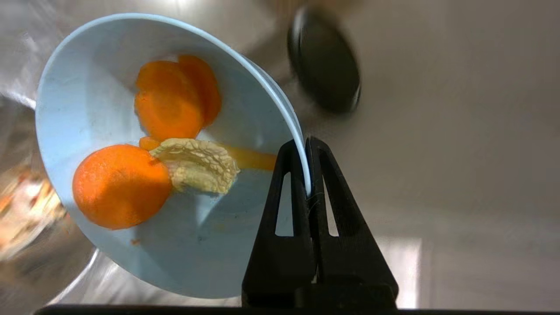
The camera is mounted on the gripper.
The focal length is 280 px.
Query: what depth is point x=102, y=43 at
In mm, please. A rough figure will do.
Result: 120mm.
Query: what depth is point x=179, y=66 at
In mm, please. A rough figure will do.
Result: 149mm.
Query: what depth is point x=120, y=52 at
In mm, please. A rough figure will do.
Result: 130mm.
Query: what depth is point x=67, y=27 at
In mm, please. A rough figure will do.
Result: 527mm.
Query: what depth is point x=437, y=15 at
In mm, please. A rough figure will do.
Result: 538mm.
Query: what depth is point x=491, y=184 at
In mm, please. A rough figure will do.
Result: 353mm.
